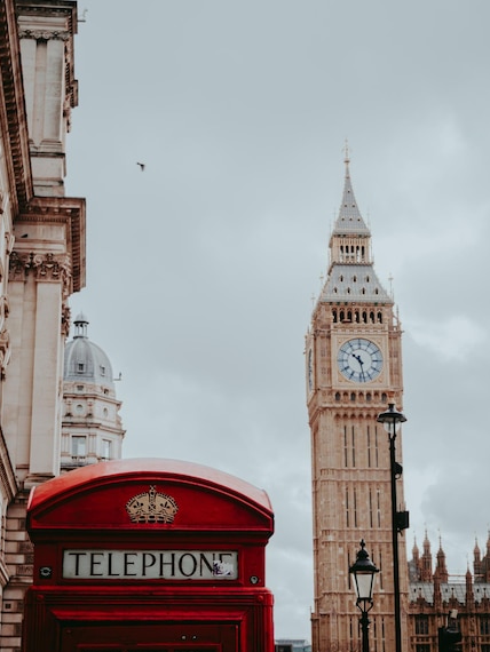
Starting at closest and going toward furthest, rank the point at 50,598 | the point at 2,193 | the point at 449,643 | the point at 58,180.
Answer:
the point at 50,598
the point at 449,643
the point at 2,193
the point at 58,180

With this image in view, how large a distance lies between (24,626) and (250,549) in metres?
1.64

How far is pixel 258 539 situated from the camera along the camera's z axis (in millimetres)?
8839

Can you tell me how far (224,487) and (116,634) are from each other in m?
1.28

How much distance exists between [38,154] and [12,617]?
11440 mm

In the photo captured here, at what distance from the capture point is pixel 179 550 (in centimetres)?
870

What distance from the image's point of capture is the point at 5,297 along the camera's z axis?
2714cm

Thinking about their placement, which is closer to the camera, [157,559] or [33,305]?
[157,559]

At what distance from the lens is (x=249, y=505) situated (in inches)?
351

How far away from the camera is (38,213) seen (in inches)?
1202

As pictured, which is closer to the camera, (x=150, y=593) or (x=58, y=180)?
(x=150, y=593)

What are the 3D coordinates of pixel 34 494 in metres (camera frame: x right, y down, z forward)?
(-1.51, 1.22, 9.01)

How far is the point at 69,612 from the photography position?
8.40 metres

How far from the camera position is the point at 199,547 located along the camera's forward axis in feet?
28.7

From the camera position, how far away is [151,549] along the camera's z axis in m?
8.69

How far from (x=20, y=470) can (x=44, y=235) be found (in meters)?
5.79

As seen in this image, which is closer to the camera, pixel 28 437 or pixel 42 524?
pixel 42 524

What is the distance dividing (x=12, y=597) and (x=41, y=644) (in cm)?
2057

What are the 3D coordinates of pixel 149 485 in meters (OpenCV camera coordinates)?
(-0.67, 1.13, 8.81)

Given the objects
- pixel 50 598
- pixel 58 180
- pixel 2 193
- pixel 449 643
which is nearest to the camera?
pixel 50 598

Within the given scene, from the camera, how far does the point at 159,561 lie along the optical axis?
866cm

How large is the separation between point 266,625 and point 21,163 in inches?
790

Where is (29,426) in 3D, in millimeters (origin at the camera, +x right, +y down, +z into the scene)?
(-5054, 2346, 29259)
